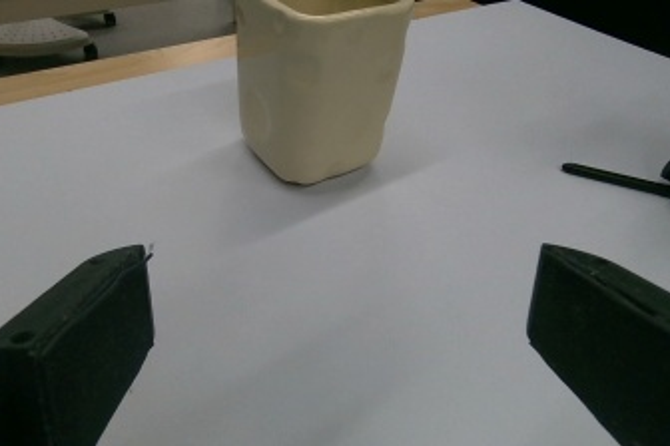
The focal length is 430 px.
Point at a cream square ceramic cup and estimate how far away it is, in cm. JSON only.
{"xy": [320, 46], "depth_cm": 21.2}
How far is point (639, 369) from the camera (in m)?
0.068
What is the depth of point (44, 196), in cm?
26.3
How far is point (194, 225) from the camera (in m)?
0.252
